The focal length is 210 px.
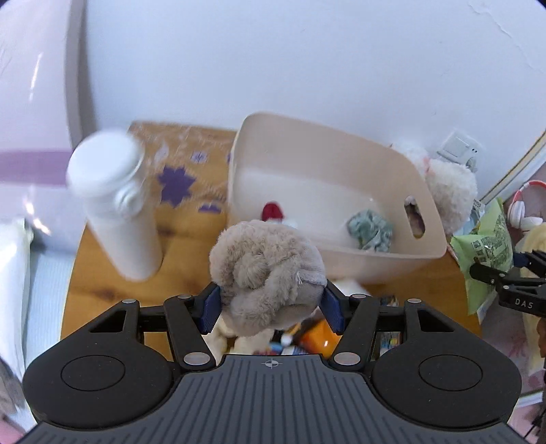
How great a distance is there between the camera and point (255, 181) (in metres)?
0.38

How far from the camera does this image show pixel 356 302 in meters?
0.09

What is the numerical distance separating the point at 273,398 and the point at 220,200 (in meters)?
0.33

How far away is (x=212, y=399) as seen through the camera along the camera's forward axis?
4.3 cm

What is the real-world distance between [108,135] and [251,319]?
198 millimetres

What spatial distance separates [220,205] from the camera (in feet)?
1.15

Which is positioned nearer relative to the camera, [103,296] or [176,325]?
[176,325]

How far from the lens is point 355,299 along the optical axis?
0.10 metres

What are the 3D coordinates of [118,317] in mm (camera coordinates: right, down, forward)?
(-63, 41, 75)

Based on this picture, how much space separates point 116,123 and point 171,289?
1.508ft

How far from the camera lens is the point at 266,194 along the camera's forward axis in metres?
0.37

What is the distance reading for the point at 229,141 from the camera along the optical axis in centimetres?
44.7

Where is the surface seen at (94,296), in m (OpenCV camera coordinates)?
(-0.235, 0.102, 0.232)

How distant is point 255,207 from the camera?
13.81 inches

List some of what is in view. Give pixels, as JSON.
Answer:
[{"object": "grey-green cloth", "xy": [370, 229]}, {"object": "beige plastic bin", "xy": [375, 260]}, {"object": "small red-and-white plush", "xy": [273, 212]}, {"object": "beige plush toy", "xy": [266, 273]}, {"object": "white bottle", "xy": [116, 202]}, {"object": "wooden table", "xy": [191, 246]}]

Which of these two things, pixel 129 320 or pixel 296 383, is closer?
pixel 296 383

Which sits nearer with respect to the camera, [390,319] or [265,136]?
[390,319]

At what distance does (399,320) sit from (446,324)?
23 millimetres
